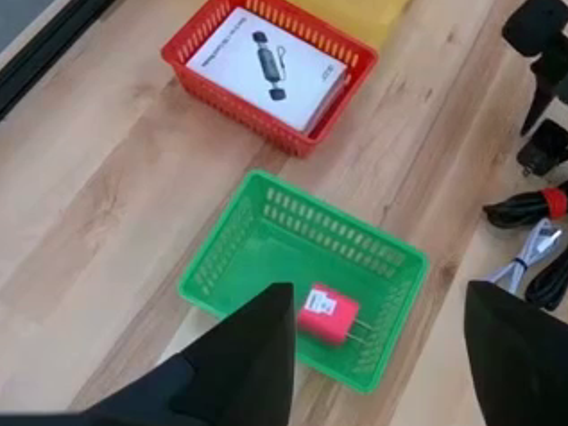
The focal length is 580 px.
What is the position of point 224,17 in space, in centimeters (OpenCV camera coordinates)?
(-5.2, -17.7, 52.7)

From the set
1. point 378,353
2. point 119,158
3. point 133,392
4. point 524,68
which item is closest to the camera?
point 133,392

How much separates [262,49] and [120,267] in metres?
0.22

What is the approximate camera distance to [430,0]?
60.4cm

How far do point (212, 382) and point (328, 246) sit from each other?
0.41m

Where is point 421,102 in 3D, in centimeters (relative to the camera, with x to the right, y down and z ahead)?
(13.4, -10.7, 55.2)

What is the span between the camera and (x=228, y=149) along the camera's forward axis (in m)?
0.52

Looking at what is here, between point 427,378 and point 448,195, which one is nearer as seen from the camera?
point 427,378

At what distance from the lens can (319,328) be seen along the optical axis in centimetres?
42.1

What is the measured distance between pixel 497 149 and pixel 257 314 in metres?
0.50

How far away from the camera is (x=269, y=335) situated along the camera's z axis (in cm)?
8.1

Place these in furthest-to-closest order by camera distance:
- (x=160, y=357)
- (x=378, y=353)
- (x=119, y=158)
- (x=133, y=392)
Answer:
(x=119, y=158), (x=160, y=357), (x=378, y=353), (x=133, y=392)

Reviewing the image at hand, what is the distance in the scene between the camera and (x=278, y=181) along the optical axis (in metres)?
0.44

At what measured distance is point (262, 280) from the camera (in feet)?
1.54

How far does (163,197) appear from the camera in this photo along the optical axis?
49.3 centimetres

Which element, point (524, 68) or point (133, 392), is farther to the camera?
point (524, 68)

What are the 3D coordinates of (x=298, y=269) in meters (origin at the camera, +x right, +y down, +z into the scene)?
(0.013, 0.046, 0.475)

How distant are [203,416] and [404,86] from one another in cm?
53.3

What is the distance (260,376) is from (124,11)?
55.5cm

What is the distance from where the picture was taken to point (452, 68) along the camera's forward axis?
571mm

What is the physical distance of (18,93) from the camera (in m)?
0.52

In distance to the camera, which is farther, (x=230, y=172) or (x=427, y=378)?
(x=230, y=172)

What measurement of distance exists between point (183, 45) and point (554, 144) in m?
0.34
